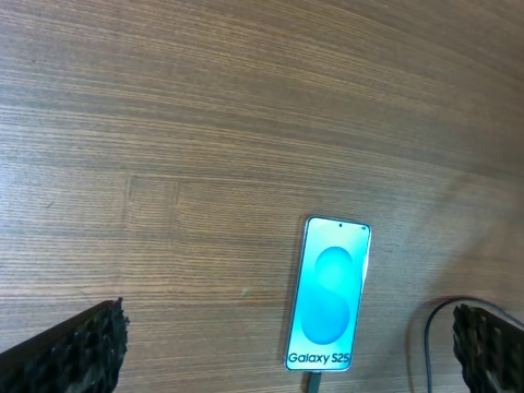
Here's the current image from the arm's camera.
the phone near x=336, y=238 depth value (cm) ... 34.3
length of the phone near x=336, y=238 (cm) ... 14.7
